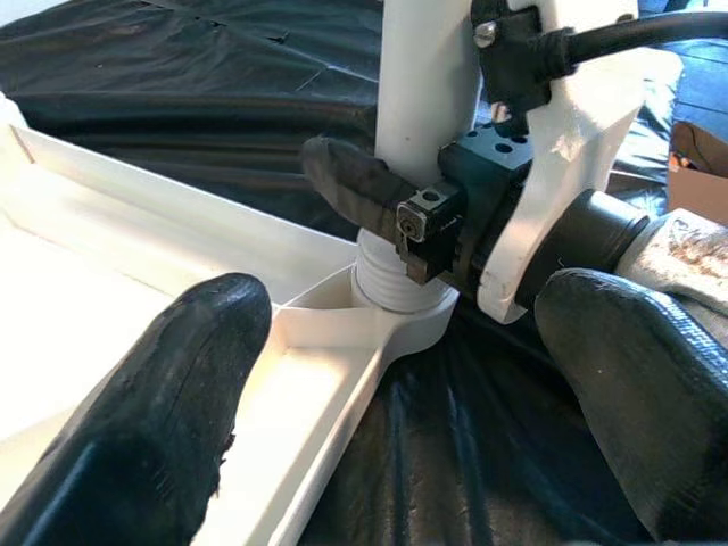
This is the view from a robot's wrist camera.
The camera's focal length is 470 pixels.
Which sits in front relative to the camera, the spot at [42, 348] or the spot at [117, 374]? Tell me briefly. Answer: the spot at [117, 374]
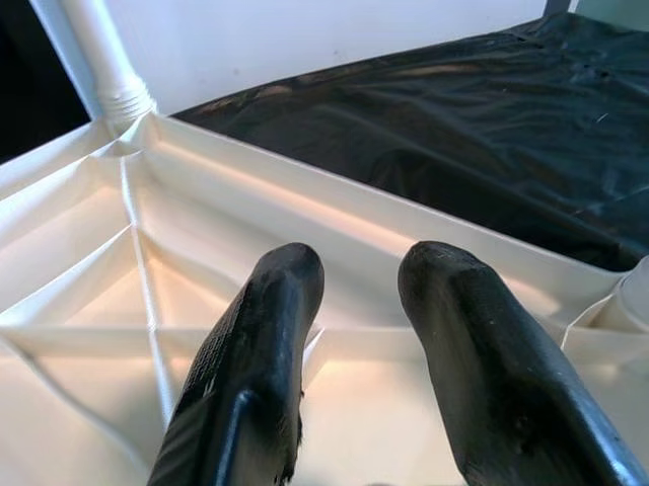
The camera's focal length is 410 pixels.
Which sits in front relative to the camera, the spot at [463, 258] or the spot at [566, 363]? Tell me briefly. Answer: the spot at [566, 363]
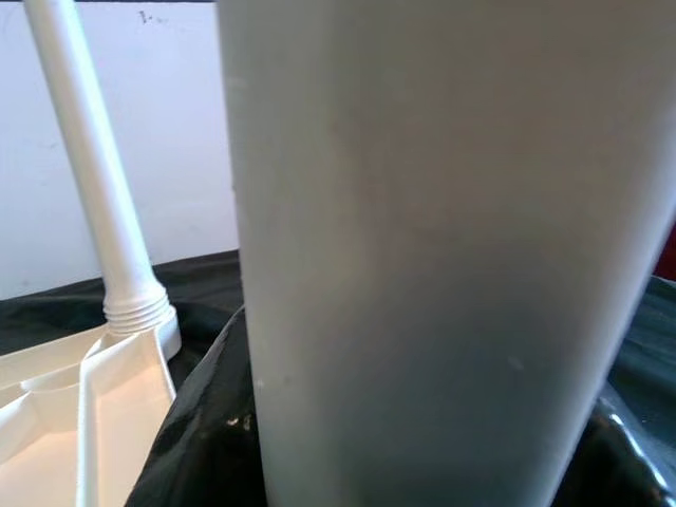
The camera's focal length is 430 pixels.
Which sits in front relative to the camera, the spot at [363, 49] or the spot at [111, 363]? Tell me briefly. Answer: the spot at [363, 49]
